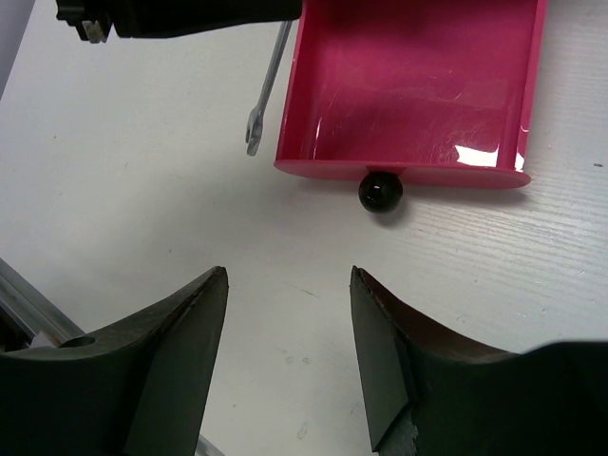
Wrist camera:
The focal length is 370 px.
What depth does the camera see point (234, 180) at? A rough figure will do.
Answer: roughly 36 cm
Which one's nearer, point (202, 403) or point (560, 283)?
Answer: point (202, 403)
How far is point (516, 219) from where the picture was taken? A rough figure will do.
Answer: roughly 23 cm
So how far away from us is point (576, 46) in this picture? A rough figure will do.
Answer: roughly 23 cm
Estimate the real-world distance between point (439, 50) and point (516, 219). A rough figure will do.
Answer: roughly 14 cm
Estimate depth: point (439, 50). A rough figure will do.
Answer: roughly 27 cm
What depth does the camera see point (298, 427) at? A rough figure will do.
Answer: roughly 28 cm
